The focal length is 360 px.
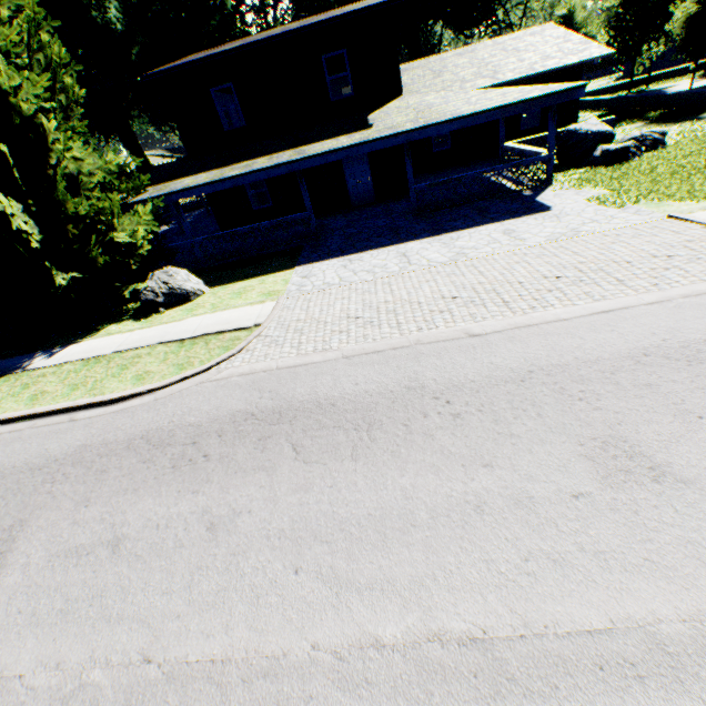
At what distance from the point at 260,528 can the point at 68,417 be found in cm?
573

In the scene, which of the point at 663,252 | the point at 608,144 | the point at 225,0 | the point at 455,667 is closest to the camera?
the point at 455,667

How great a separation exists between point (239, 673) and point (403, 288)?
7410mm

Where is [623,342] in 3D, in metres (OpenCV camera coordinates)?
(4.10, -0.16, 5.37)

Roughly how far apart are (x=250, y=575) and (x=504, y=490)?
9.41 ft

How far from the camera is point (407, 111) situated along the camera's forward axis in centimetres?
1335

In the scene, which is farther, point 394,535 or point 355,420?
point 355,420

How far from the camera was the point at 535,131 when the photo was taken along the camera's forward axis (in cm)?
2032

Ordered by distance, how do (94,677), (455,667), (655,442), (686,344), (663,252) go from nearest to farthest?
(455,667)
(94,677)
(655,442)
(686,344)
(663,252)

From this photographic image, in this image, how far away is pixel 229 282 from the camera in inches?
492

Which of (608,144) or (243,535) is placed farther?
(608,144)

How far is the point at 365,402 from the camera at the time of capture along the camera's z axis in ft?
18.3

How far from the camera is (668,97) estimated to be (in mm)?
20565

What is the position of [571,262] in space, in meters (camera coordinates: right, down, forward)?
(4.77, -1.98, 7.75)

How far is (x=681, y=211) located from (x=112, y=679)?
1316cm

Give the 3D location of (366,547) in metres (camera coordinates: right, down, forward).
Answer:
(0.14, 2.03, 3.71)

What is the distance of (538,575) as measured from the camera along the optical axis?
3172mm

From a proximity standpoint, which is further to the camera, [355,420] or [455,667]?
[355,420]

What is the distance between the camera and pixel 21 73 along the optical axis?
985 cm

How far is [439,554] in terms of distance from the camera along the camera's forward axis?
3.50 m

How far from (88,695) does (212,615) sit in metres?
1.14

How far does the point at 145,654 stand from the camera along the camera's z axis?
3.36 meters

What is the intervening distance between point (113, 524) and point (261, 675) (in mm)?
2958
